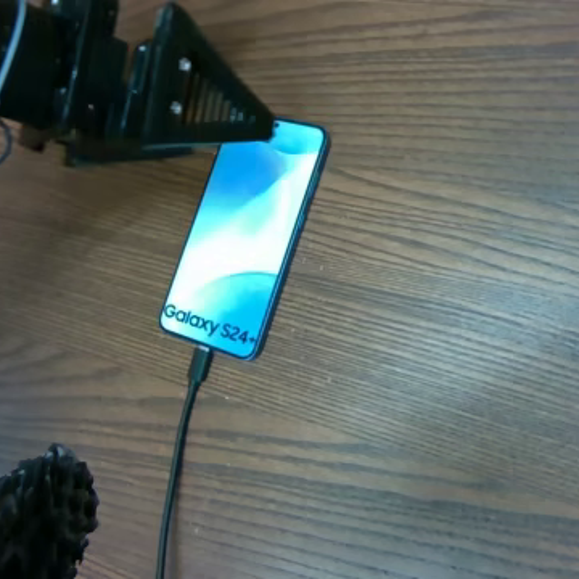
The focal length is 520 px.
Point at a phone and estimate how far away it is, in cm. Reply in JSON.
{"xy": [264, 179], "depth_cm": 34.3}
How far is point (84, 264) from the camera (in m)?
0.377
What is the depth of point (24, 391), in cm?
37.1
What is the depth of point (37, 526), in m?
0.078
